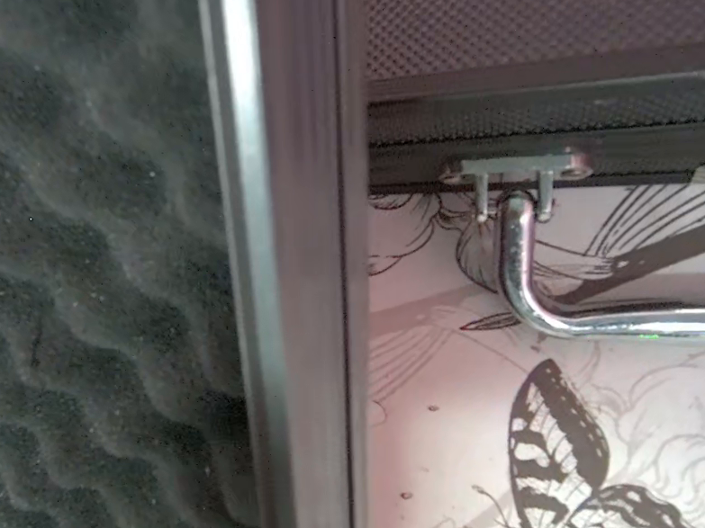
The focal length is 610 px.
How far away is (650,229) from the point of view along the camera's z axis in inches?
7.64

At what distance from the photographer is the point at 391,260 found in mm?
205

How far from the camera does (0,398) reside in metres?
0.112

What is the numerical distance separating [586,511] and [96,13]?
0.549 feet

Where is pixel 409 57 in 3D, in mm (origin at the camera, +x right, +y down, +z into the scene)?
(11, -46, 152)

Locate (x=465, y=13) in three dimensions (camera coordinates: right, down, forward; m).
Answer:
(0.024, -0.054, 0.152)

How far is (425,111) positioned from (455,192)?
0.177ft

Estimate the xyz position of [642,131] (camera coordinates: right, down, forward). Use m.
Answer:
(0.062, -0.028, 0.161)

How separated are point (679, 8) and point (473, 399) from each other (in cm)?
10.2

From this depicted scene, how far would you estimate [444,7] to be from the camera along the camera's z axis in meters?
0.153

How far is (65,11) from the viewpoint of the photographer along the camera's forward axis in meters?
0.072

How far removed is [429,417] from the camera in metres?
0.192

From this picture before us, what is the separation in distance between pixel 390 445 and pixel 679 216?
97 mm

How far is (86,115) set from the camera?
0.256ft

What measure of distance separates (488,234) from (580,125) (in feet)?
0.155

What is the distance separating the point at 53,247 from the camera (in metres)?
0.091

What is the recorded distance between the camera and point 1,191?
0.087 meters

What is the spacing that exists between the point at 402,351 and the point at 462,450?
3.1cm
